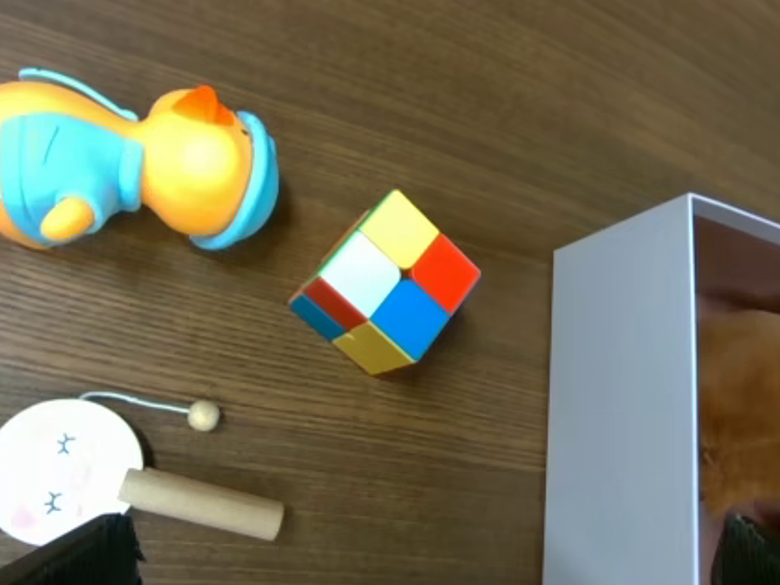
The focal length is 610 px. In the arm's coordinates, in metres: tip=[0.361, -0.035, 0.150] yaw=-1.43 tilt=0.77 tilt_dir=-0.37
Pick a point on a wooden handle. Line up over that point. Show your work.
Wooden handle: at (156, 491)
Where the gripper would land: (247, 487)
Error right in the picture ≈ -0.034 m
Error up in the picture ≈ 0.000 m
Picture right, in the arm's axes = (cos(yaw), sin(yaw)) = (cos(-1.43), sin(-1.43)) = (0.140, -0.990)
Picture up, in the arm's axes = (-sin(yaw), cos(yaw)) = (0.990, 0.140)
Move = error right * picture right + error up * picture up = -0.034 * (0.140, -0.990) + 0.000 * (0.990, 0.140) = (-0.005, 0.034) m
Goal = tip + move = (0.361, -0.035) + (-0.005, 0.034) = (0.356, -0.001) m
Distance to move = sqrt((-0.005)^2 + 0.034^2) = 0.034 m
Lined up before moving (within 0.02 m)? 0.034 >= 0.02, so no
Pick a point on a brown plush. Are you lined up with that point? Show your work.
Brown plush: at (775, 422)
Where the gripper would land: (247, 487)
Error right in the picture ≈ 0.218 m
Error up in the picture ≈ 0.029 m
Picture right, in the arm's axes = (cos(yaw), sin(yaw)) = (cos(-1.43), sin(-1.43)) = (0.140, -0.990)
Picture up, in the arm's axes = (-sin(yaw), cos(yaw)) = (0.990, 0.140)
Move = error right * picture right + error up * picture up = 0.218 * (0.140, -0.990) + 0.029 * (0.990, 0.140) = (0.059, -0.212) m
Goal = tip + move = (0.361, -0.035) + (0.059, -0.212) = (0.420, -0.247) m
Distance to move = sqrt(0.059^2 + (-0.212)^2) = 0.220 m
Lined up (within 0.02 m)? 0.220 >= 0.02, so no
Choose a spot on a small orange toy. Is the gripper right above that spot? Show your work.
Small orange toy: at (58, 164)
Where the gripper would land: (247, 487)
Error right in the picture ≈ -0.073 m
Error up in the picture ≈ 0.101 m
Picture right, in the arm's axes = (cos(yaw), sin(yaw)) = (cos(-1.43), sin(-1.43)) = (0.140, -0.990)
Picture up, in the arm's axes = (-sin(yaw), cos(yaw)) = (0.990, 0.140)
Move = error right * picture right + error up * picture up = -0.073 * (0.140, -0.990) + 0.101 * (0.990, 0.140) = (0.090, 0.086) m
Goal = tip + move = (0.361, -0.035) + (0.090, 0.086) = (0.451, 0.051) m
Distance to move = sqrt(0.090^2 + 0.086^2) = 0.124 m
Lined up (within 0.02 m)? 0.124 >= 0.02, so no
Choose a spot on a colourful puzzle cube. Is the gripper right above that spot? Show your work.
Colourful puzzle cube: at (387, 290)
Where the gripper would land: (247, 487)
Error right in the picture ≈ 0.039 m
Error up in the picture ≈ 0.074 m
Picture right, in the arm's axes = (cos(yaw), sin(yaw)) = (cos(-1.43), sin(-1.43)) = (0.140, -0.990)
Picture up, in the arm's axes = (-sin(yaw), cos(yaw)) = (0.990, 0.140)
Move = error right * picture right + error up * picture up = 0.039 * (0.140, -0.990) + 0.074 * (0.990, 0.140) = (0.079, -0.028) m
Goal = tip + move = (0.361, -0.035) + (0.079, -0.028) = (0.440, -0.063) m
Distance to move = sqrt(0.079^2 + (-0.028)^2) = 0.084 m
Lined up (within 0.02 m)? 0.084 >= 0.02, so no
